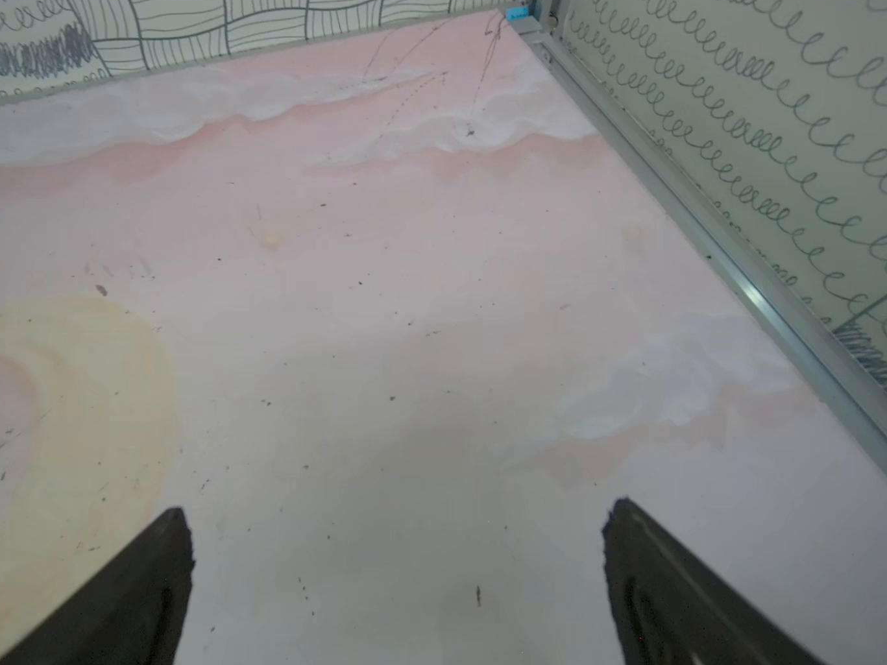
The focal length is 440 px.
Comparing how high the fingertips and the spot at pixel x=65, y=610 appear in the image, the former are higher.
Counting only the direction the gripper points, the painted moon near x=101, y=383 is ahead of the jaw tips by 0.096 m.
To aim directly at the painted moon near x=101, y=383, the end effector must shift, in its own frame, down.
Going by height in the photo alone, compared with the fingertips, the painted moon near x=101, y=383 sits higher.
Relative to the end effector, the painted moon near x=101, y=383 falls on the left.
